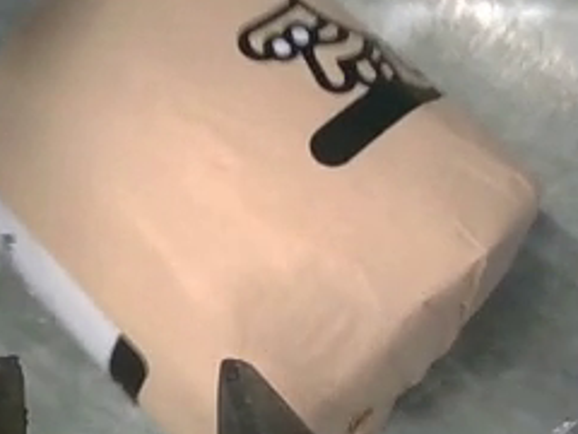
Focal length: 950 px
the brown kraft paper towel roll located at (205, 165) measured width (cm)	11.5
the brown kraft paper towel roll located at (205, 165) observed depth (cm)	19.6
